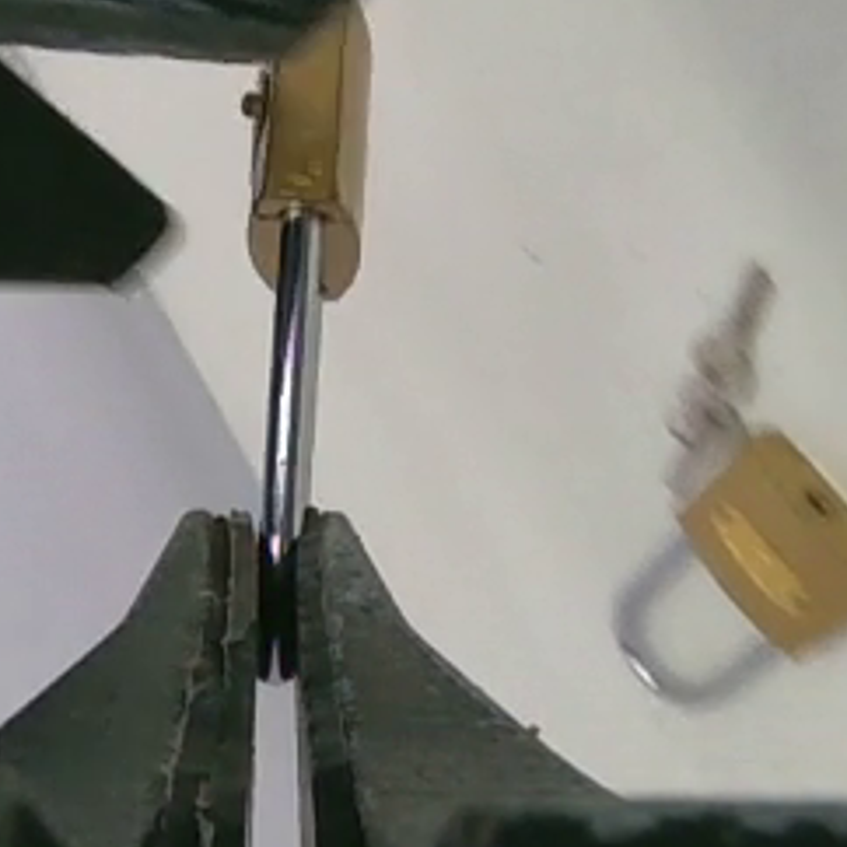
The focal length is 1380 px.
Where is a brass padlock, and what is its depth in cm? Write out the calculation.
Position in the image: (775, 533)
Endpoints: (728, 595), (842, 497)
Apparent size = √((842 - 728)² + (595 - 497)²) = 150 px
Actual size ≈ 4.5 cm
Depth = focal length · actual size / apparent size = 1380 · 4.5 / 150 = 41.4 cm
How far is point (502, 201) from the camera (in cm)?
45.8
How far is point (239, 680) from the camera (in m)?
0.098
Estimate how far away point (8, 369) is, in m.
0.683
